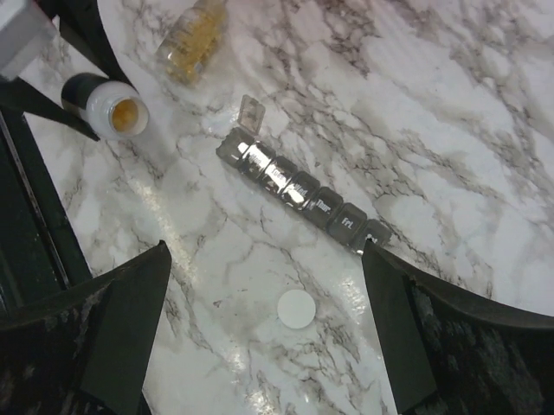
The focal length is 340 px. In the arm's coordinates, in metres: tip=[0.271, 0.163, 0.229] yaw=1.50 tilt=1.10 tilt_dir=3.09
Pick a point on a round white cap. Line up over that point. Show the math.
Round white cap: pixel (297, 304)
Going straight down, the gripper lands at: (283, 274)
Gap right in the picture ≈ 0.014 m
Gap up in the picture ≈ -0.030 m
Picture right, in the arm's axes = (cos(yaw), sin(yaw)) = (cos(1.50), sin(1.50)) = (0.071, 0.997)
Picture up, in the arm's axes = (-sin(yaw), cos(yaw)) = (-0.997, 0.071)
Move = gap right · picture right + gap up · picture up = 0.014 · (0.071, 0.997) + (-0.030) · (-0.997, 0.071) = (0.031, 0.012) m
Goal = tip + move = (0.271, 0.163) + (0.031, 0.012) = (0.302, 0.175) m
Distance to move = √(0.031² + 0.012²) = 0.033 m
Lined up already (within 0.02 m)? 0.033 ≥ 0.02, so no
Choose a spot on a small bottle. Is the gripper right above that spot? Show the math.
Small bottle: pixel (112, 107)
Going straight down, the gripper lands at: (283, 274)
Gap right in the picture ≈ -0.130 m
Gap up in the picture ≈ 0.128 m
Picture right, in the arm's axes = (cos(yaw), sin(yaw)) = (cos(1.50), sin(1.50)) = (0.071, 0.997)
Picture up, in the arm's axes = (-sin(yaw), cos(yaw)) = (-0.997, 0.071)
Move = gap right · picture right + gap up · picture up = -0.130 · (0.071, 0.997) + 0.128 · (-0.997, 0.071) = (-0.137, -0.121) m
Goal = tip + move = (0.271, 0.163) + (-0.137, -0.121) = (0.134, 0.042) m
Distance to move = √((-0.137)² + (-0.121)²) = 0.183 m
Lined up (within 0.02 m)? 0.183 ≥ 0.02, so no
